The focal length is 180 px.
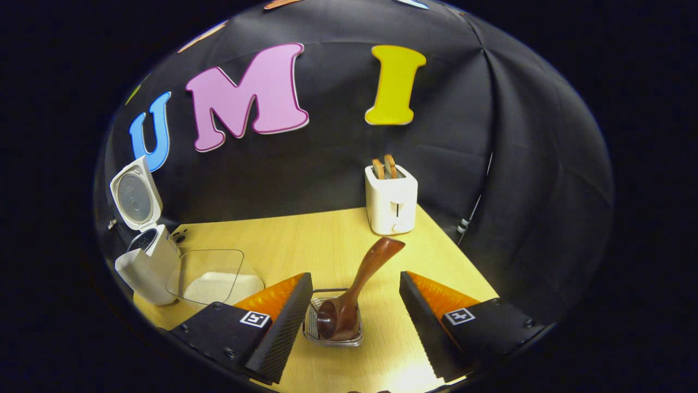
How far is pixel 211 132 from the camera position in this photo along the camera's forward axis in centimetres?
34.2

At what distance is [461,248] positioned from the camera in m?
0.60

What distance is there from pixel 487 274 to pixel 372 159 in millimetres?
641

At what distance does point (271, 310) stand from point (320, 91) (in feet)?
1.60

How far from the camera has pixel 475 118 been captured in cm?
42.3

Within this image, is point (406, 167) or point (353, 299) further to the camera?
point (406, 167)

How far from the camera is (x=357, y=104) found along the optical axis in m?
0.41

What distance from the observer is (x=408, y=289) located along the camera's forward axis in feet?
0.37

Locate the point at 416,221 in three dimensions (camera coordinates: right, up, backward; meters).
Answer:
(0.207, -0.071, -0.513)

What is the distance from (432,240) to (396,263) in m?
0.13

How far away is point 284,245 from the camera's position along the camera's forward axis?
1.550 feet

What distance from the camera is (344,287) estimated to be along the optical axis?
0.33m

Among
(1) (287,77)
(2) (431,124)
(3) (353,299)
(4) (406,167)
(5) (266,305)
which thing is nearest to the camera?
(5) (266,305)

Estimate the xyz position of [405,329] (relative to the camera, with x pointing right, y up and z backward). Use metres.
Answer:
(0.095, -0.247, -0.210)

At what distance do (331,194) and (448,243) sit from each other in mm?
407

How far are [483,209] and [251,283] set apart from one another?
28.89 inches

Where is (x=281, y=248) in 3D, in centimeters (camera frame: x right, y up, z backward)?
(-19.8, -15.2, -46.4)

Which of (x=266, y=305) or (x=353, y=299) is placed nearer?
(x=266, y=305)

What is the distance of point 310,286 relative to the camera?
5.42 inches

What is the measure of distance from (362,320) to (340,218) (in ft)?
1.31

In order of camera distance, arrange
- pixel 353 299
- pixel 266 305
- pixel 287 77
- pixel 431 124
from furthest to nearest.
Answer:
pixel 431 124 → pixel 287 77 → pixel 353 299 → pixel 266 305

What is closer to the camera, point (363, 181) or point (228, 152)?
point (228, 152)

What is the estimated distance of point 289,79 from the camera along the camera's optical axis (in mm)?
318
